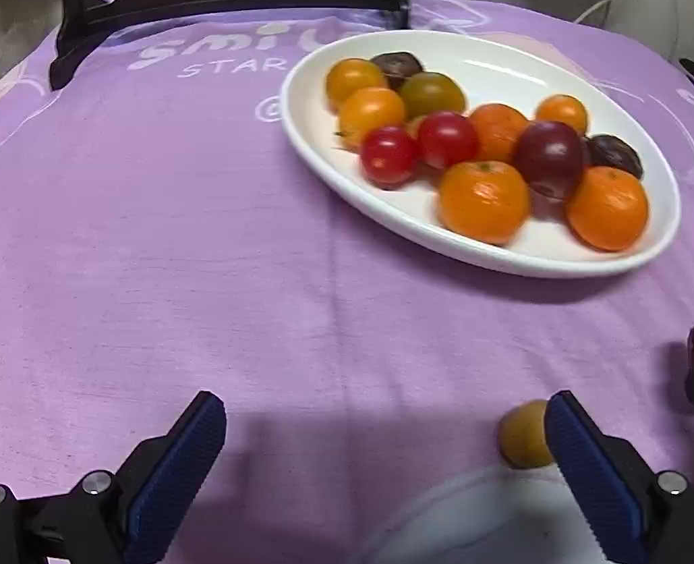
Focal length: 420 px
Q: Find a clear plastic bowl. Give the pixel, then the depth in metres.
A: Not in this picture.
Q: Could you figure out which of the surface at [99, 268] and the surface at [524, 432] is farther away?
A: surface at [99, 268]
